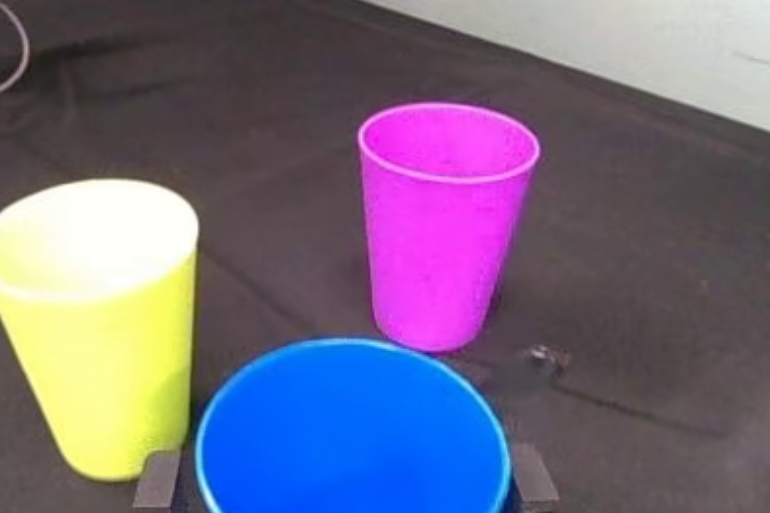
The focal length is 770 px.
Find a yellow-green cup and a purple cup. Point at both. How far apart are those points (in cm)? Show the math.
Yellow-green cup: pixel (85, 265), depth ≈ 25.4 cm
Purple cup: pixel (447, 265), depth ≈ 26.7 cm
Difference in the image plane ≈ 12.2 cm
Depth difference = 26.7 - 25.4 = 1.3 cm
Total distance = √(difference in the image plane² + depth difference²) = √(12.2² + 1.3²) = 12.3 cm
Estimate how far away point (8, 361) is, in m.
0.299
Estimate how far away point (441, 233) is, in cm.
25.8
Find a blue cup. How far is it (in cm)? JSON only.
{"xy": [355, 461], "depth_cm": 19.7}
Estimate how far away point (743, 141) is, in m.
0.450
